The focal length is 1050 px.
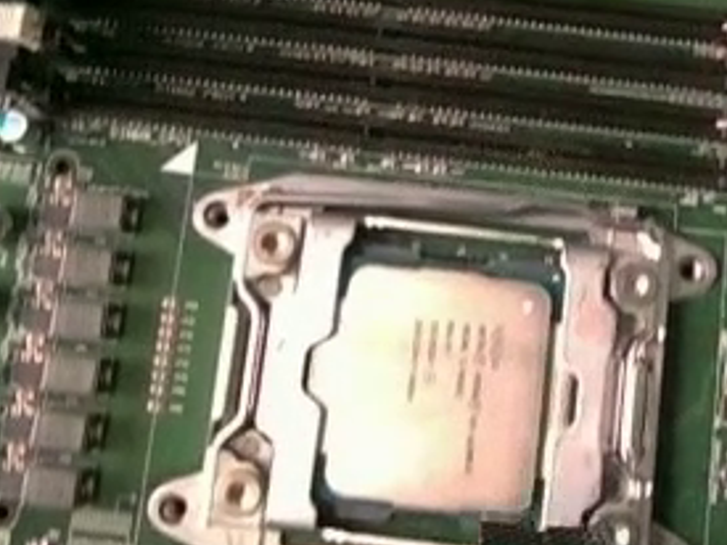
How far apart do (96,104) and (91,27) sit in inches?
0.62

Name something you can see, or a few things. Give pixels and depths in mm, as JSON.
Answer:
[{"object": "cpu cover", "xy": [619, 392], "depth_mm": 196}]

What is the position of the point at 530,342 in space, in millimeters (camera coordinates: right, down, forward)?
(31, 13, 196)

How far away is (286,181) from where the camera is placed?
8.19 inches

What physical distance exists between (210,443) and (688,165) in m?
0.11

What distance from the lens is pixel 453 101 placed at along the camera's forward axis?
206 mm

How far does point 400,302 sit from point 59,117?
0.08 m

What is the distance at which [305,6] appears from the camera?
21.0 centimetres

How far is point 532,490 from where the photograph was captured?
0.19 m

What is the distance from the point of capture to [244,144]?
0.691 feet

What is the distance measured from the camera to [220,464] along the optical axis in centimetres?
20.1

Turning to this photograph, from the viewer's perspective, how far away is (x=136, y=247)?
0.21 m

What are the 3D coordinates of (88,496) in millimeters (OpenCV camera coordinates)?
(-51, 41, 207)

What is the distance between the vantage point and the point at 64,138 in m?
0.21

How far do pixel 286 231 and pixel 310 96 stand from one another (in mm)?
29
